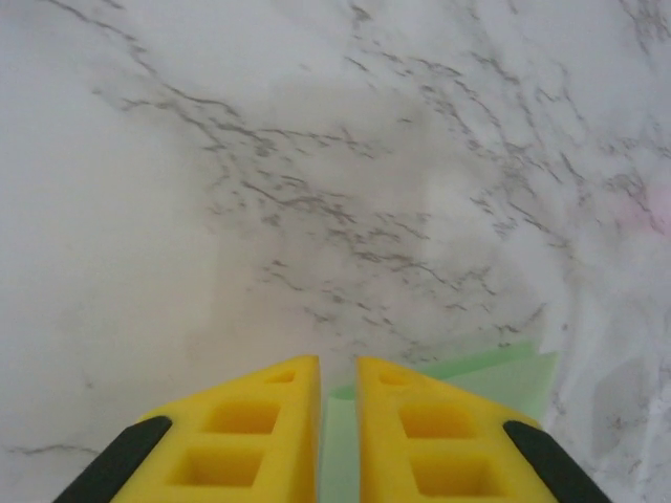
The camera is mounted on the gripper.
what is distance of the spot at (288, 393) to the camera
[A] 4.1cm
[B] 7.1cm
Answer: [B]
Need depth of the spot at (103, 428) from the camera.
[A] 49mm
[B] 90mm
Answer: [B]
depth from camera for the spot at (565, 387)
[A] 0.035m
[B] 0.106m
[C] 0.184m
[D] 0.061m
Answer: [C]
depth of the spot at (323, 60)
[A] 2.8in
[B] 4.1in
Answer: [B]
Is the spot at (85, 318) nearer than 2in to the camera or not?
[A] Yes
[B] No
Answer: [B]
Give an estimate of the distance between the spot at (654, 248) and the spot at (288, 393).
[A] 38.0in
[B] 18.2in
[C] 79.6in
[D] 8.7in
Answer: [D]
